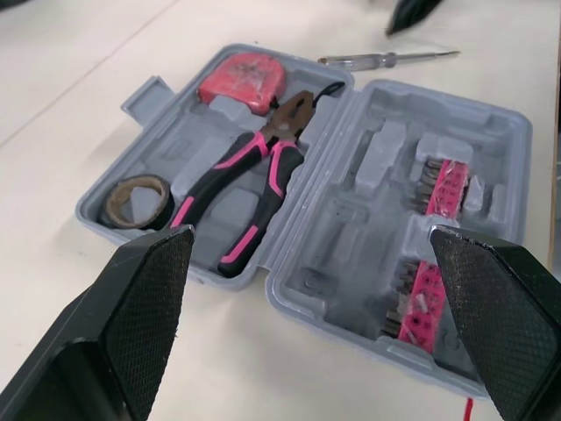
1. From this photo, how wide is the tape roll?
~0.045 meters.
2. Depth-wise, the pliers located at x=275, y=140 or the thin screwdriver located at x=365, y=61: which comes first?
The pliers.
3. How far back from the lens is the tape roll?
~0.226 meters.
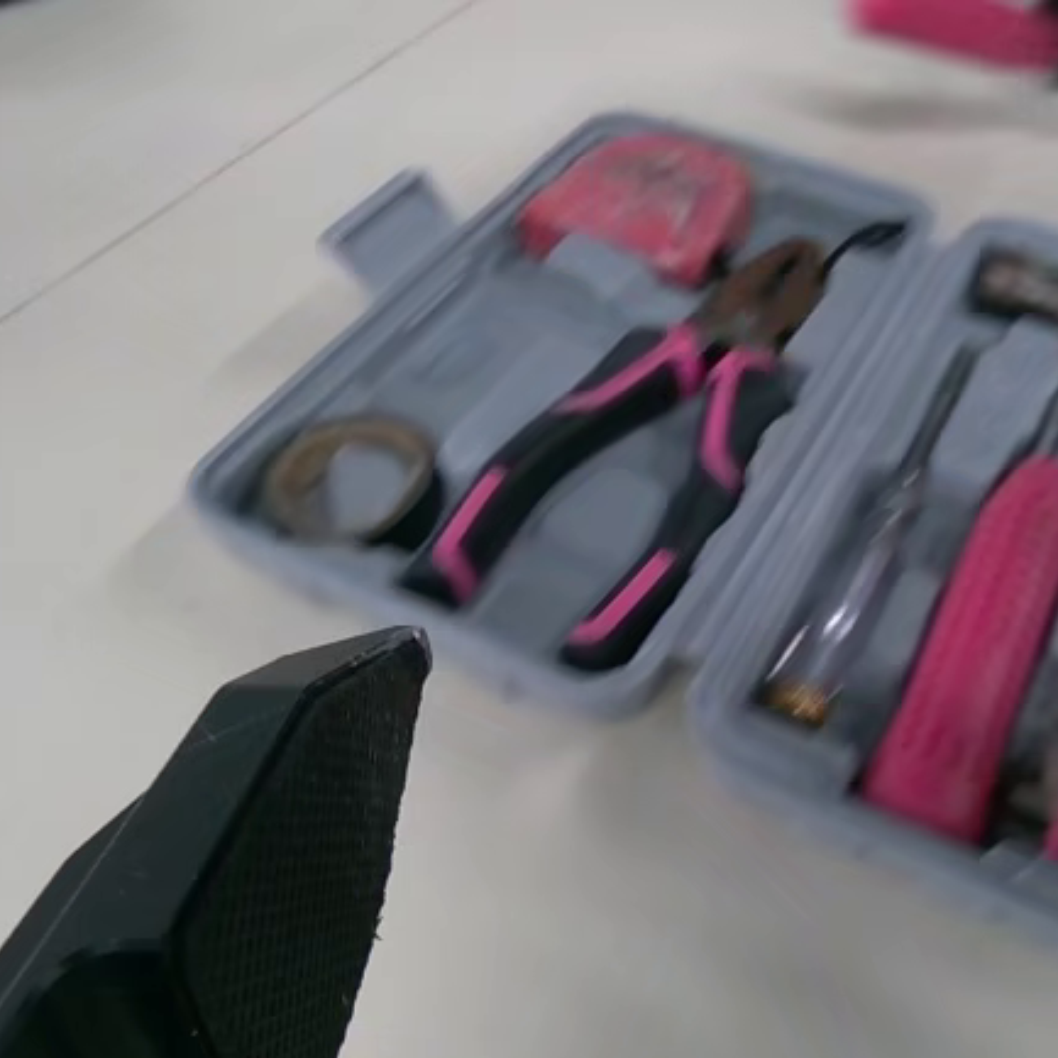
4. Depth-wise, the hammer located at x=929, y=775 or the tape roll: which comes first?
The hammer.
